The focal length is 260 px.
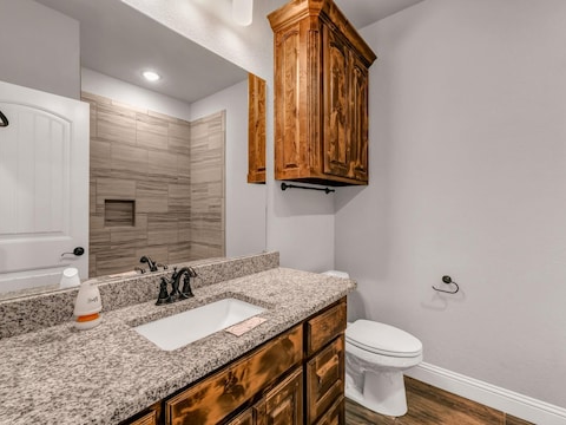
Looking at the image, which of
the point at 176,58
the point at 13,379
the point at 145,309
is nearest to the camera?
the point at 13,379

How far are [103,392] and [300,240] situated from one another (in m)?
1.53

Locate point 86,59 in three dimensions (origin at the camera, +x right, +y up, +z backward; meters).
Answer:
(-0.73, 0.57, -0.98)

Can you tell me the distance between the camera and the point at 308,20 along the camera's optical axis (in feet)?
4.94

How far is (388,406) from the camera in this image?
5.35ft

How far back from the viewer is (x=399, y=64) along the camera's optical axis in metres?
2.02

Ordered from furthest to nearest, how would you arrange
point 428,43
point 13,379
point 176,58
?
1. point 428,43
2. point 176,58
3. point 13,379

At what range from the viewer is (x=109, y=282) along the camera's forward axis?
3.26 ft

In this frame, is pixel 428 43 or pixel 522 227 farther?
pixel 428 43

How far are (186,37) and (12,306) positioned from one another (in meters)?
1.26

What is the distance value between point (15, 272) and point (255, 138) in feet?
3.96

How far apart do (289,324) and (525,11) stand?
2200 mm

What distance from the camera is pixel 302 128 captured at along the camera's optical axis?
60.3 inches

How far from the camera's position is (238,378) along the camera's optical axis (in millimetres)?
777

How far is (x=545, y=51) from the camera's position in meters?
1.52

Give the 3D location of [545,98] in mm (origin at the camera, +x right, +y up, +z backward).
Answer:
(1499, 650, -1525)

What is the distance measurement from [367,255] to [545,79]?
1.52 meters

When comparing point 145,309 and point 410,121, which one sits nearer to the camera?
point 145,309

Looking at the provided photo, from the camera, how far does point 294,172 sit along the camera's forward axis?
1.57m

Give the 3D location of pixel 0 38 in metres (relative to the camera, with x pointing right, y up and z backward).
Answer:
(-0.87, 0.54, -0.81)

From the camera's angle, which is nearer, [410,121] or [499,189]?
[499,189]

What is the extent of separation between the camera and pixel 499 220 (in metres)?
1.66

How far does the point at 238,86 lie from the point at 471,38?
1.56 meters
